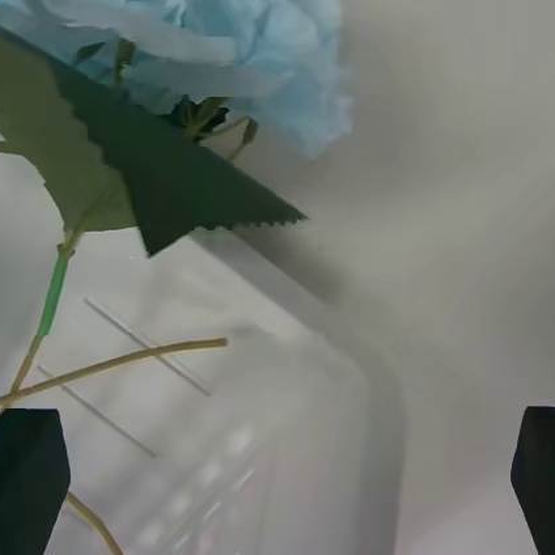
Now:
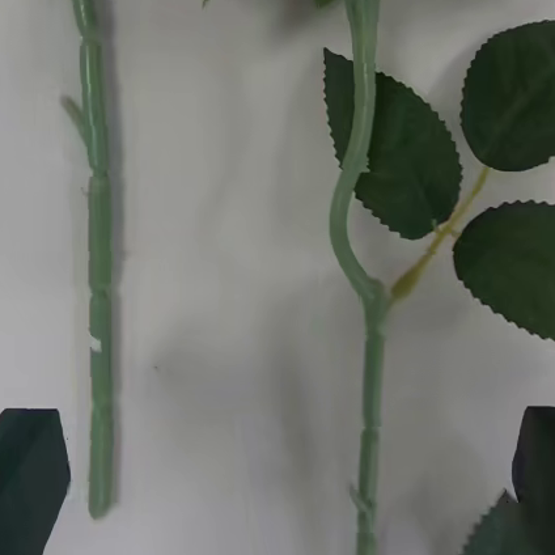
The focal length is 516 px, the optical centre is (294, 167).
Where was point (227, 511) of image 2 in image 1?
out of view
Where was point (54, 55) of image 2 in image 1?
out of view
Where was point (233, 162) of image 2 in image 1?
out of view
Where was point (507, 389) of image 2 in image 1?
out of view
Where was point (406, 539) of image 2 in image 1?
out of view
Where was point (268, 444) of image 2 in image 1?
out of view
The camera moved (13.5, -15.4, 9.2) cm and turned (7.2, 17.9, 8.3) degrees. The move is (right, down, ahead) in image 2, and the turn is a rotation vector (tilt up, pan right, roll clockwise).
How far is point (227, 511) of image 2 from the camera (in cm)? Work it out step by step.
Same point in image 1: out of view, so can't triangulate
Estimated depth ≈ 15.2 cm
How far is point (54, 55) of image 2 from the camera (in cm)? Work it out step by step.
Same point in image 1: out of view, so can't triangulate
Estimated depth ≈ 13.3 cm
